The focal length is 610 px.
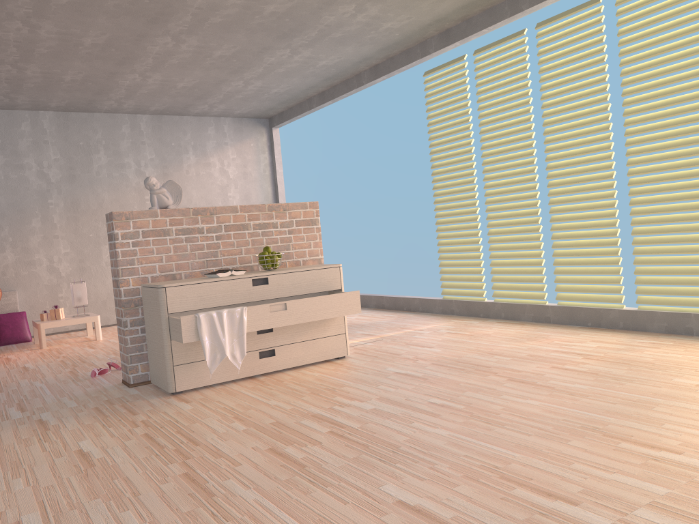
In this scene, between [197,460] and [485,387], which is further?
[485,387]

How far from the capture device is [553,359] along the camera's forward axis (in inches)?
133

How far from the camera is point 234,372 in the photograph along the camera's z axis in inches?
138

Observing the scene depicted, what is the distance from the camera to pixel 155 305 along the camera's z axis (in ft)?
11.0

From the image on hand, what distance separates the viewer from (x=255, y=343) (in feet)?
11.7

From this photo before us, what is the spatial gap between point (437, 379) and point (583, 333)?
4.72ft

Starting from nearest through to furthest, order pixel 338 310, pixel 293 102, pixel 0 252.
pixel 338 310 < pixel 0 252 < pixel 293 102

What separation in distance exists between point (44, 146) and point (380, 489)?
6.26 meters

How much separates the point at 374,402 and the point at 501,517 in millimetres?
1257

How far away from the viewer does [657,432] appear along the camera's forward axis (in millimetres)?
2118

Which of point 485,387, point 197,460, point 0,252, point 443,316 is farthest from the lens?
point 0,252

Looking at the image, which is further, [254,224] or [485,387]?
[254,224]

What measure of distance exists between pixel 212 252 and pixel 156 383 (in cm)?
89

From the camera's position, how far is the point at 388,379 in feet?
10.7

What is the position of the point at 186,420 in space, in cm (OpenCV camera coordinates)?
(-76, 74, 280)

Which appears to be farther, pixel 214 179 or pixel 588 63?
pixel 214 179

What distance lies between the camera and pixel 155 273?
371 centimetres

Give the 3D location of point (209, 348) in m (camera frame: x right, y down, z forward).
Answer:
(-0.74, 0.46, 3.20)

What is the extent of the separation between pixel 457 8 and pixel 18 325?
5217 mm

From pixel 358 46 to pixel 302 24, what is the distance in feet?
2.65

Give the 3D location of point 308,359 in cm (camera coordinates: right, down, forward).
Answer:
(-25, 61, 376)

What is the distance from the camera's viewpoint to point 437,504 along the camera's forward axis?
1.72 metres

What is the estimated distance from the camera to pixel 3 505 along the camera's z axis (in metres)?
1.99
